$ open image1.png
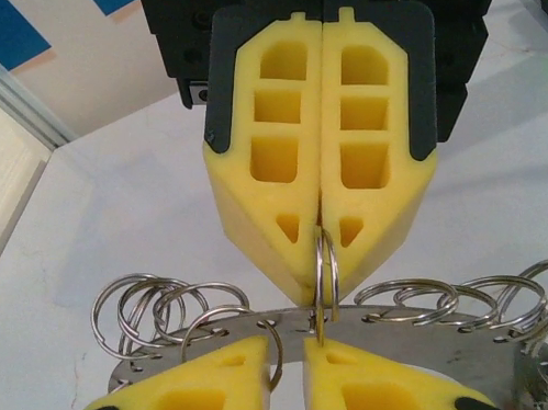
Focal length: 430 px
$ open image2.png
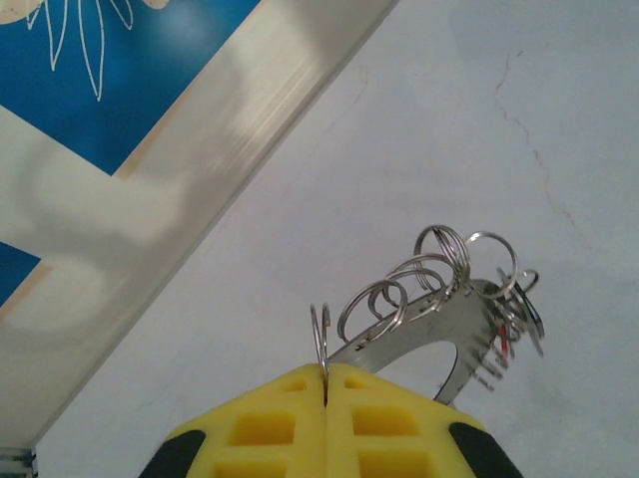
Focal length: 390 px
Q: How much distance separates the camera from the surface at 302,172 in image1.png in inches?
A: Roughly 3.7in from the viewpoint.
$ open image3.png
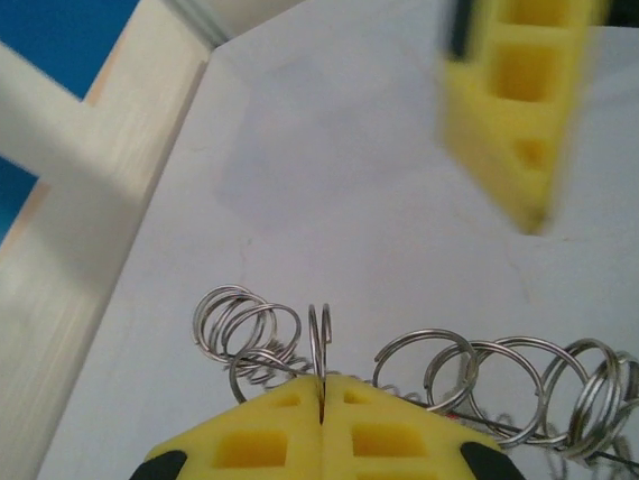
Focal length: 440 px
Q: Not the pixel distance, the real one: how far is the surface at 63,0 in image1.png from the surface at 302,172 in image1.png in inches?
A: Approximately 27.0in.
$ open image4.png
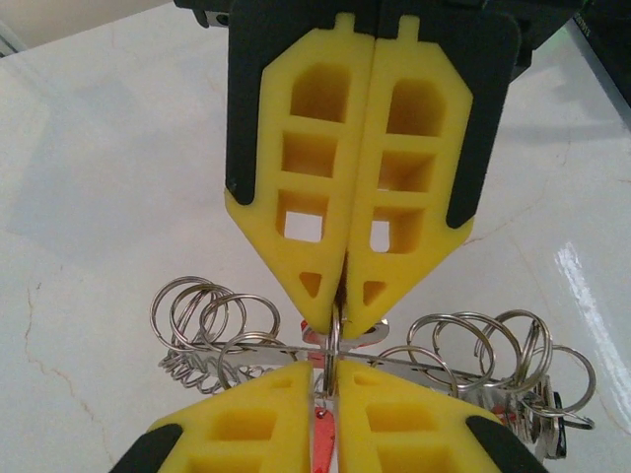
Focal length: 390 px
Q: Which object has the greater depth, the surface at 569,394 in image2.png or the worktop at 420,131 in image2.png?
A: The farther one is the worktop at 420,131 in image2.png.
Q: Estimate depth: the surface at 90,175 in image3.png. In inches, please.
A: About 23.2in.
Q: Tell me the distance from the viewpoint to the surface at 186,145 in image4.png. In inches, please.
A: Depth: 14.8in.
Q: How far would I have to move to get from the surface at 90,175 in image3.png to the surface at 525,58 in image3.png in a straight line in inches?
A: Just about 24.3in.
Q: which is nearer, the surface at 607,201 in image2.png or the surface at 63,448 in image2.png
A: The surface at 607,201 in image2.png is in front.
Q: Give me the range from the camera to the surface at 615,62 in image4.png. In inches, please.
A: About 11.1in from the camera.
